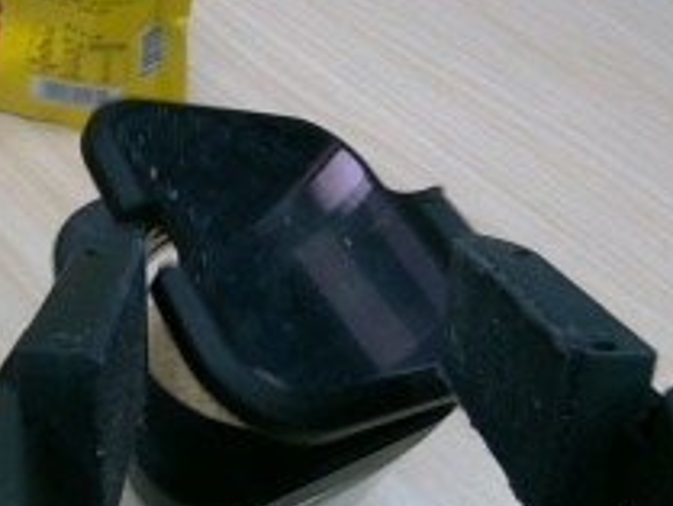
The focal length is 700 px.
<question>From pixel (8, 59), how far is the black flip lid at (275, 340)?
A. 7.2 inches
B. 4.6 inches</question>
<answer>A</answer>
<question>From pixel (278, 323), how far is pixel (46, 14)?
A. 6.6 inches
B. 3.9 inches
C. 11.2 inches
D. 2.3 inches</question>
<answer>A</answer>
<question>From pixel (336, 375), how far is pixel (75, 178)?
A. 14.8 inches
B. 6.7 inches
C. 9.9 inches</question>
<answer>B</answer>
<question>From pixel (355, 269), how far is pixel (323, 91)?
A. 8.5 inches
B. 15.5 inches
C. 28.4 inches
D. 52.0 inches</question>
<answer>A</answer>
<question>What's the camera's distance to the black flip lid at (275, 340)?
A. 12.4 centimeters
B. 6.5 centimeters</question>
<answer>A</answer>
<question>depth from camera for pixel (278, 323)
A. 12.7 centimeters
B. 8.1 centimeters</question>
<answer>A</answer>
